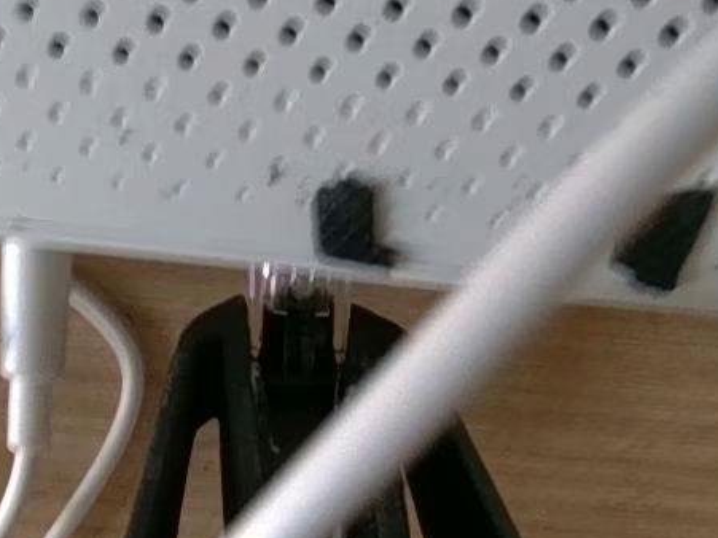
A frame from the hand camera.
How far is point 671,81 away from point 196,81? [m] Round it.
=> 0.05
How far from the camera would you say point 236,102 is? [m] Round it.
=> 0.11
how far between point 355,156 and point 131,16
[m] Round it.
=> 0.03
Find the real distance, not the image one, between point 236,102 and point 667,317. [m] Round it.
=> 0.08
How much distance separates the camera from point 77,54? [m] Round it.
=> 0.11
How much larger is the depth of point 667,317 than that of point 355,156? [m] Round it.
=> 0.05
